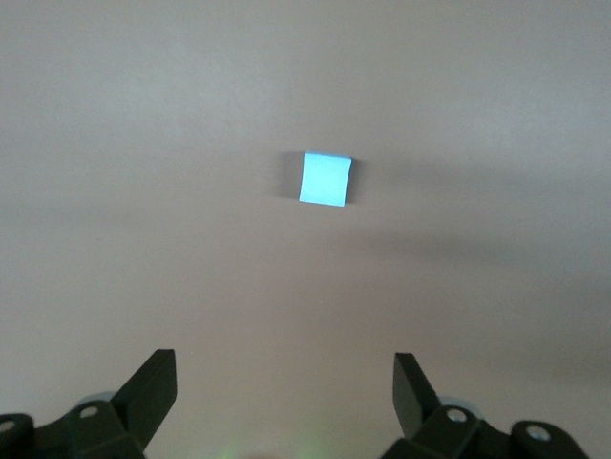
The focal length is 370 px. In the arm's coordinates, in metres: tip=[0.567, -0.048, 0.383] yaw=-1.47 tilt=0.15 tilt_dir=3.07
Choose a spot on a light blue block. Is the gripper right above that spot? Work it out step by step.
Light blue block: pixel (326, 171)
Going straight down, the gripper lands at: (307, 213)
Gap right in the image ~ 0.027 m
Gap up in the image ~ 0.064 m
Image right, in the arm's axes = (cos(yaw), sin(yaw)) = (cos(-1.47), sin(-1.47)) = (0.101, -0.995)
Image up, in the arm's axes = (-sin(yaw), cos(yaw)) = (0.995, 0.101)
Move = gap right * image right + gap up * image up = 0.027 * (0.101, -0.995) + 0.064 * (0.995, 0.101) = (0.066, -0.020) m
Target = tip + move = (0.567, -0.048) + (0.066, -0.020) = (0.633, -0.068) m
Length of the move = sqrt(0.066**2 + (-0.020)**2) = 0.069 m
Lined up (within 0.02 m)? 0.069 >= 0.02, so no
